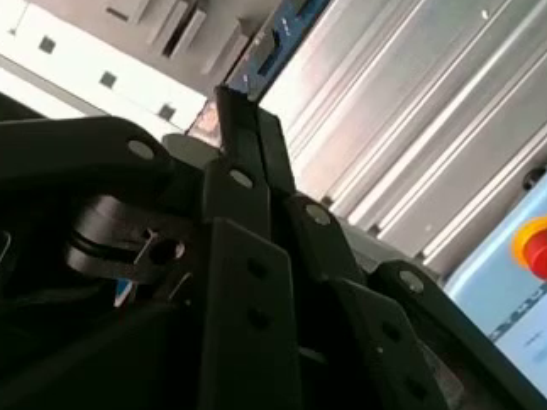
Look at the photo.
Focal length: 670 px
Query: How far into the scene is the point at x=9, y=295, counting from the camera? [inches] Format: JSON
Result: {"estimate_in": 3.9}
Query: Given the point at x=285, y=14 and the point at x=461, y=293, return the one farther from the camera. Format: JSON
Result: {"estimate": "point at x=461, y=293"}
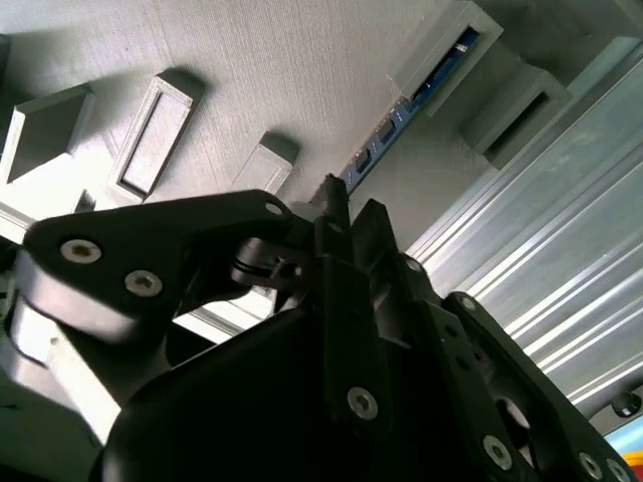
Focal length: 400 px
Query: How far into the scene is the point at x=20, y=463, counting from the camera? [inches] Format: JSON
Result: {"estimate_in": 67.5}
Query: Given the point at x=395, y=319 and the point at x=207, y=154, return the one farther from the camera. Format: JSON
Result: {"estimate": "point at x=207, y=154"}
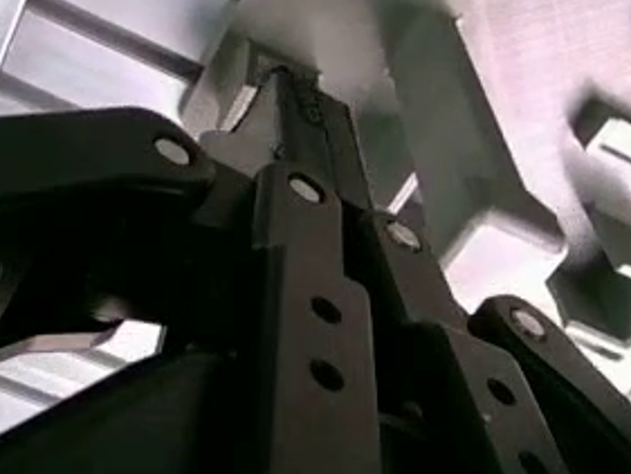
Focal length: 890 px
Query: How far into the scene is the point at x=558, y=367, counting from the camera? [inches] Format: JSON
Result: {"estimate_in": 4.8}
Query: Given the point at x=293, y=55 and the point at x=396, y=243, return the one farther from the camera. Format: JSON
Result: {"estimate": "point at x=293, y=55"}
